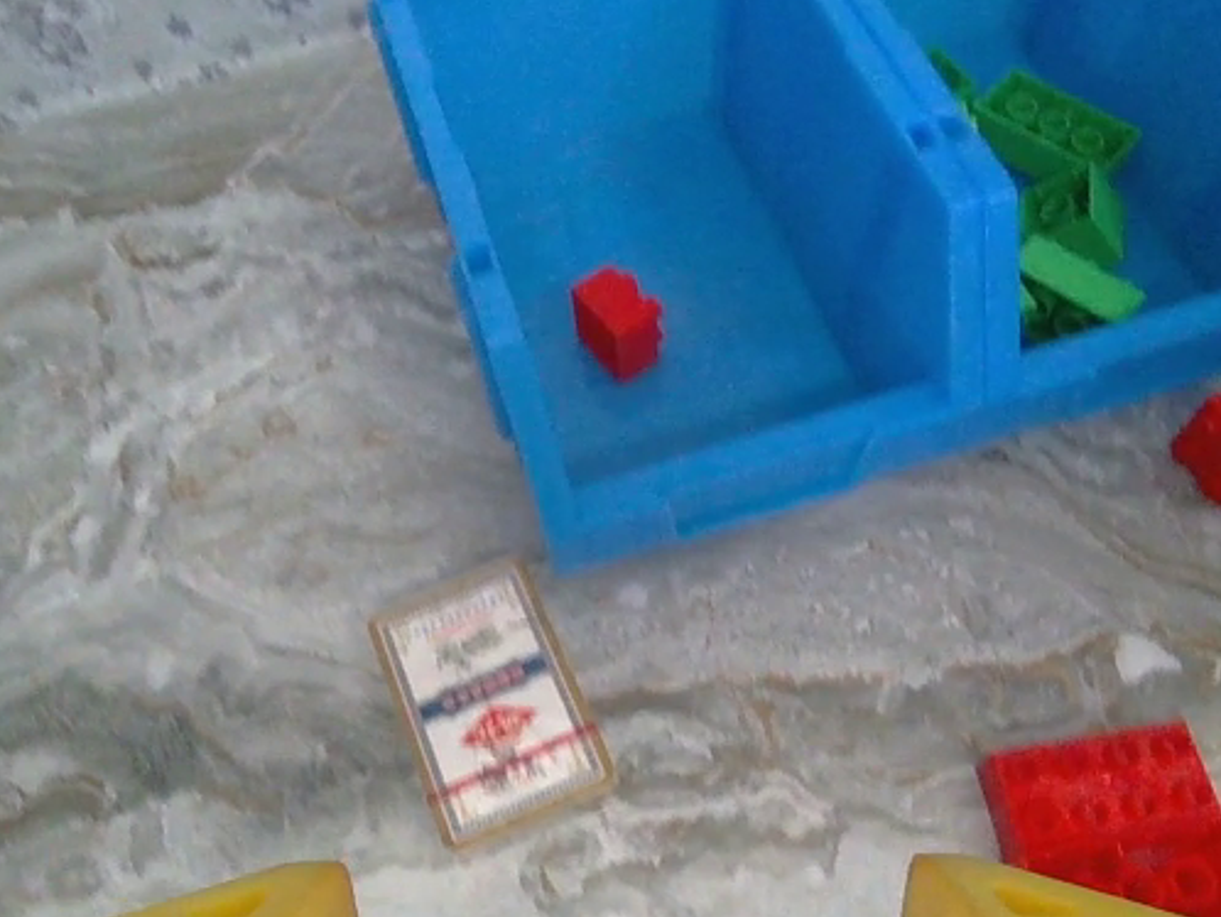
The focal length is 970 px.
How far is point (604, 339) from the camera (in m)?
0.378
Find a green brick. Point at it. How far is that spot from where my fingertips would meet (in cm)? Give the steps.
Where the fingertips would meet: at (623, 912), depth: about 9.3 cm
Green brick: at (1043, 131), depth: about 41.0 cm
Ahead = object depth - fingertip depth = 41.0 - 9.3 = 31.7 cm
Right of the fingertips: about 18.5 cm
Down from the fingertips: about -21.5 cm
Distance = sqrt(ahead^2 + right^2 + down^2) = sqrt(31.7^2 + 18.5^2 + (-21.5)^2) = 42.5 cm
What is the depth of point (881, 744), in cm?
32.7
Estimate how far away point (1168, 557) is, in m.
0.349
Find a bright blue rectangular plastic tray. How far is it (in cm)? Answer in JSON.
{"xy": [726, 131], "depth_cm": 44.8}
